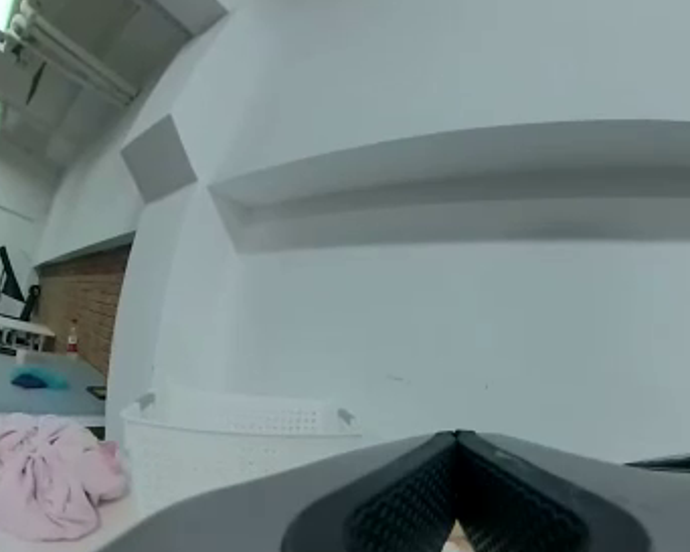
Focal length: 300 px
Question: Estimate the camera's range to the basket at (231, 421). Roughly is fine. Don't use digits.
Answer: Sixty centimetres.

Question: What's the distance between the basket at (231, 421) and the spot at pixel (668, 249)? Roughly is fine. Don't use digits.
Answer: Ninety centimetres.

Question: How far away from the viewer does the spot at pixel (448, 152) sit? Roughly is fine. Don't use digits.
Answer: Fifty-four centimetres.

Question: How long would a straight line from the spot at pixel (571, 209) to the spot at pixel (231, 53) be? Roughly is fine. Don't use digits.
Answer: One hundred nine centimetres.

